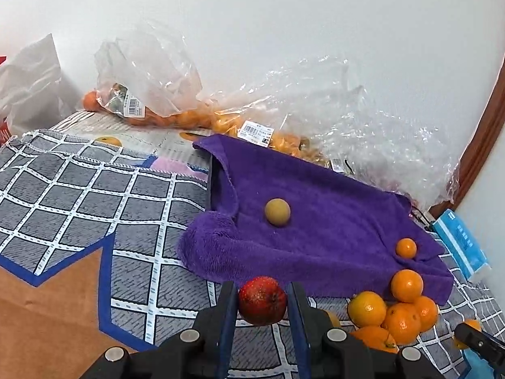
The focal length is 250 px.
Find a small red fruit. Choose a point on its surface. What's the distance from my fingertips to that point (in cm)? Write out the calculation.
Where the fingertips would meet: pixel (260, 290), depth ≈ 13.1 cm
Small red fruit: pixel (262, 299), depth ≈ 10.7 cm
Ahead = object depth - fingertip depth = 10.7 - 13.1 = -2.4 cm
Right of the fingertips ≈ 0.1 cm
Down from the fingertips ≈ -0.2 cm
Straight-line distance = sqrt(ahead^2 + right^2 + down^2) = sqrt((-2.4)^2 + 0.1^2 + (-0.2)^2) = 2.4 cm
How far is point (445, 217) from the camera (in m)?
0.434
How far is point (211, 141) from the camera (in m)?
0.281
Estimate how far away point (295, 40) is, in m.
0.387
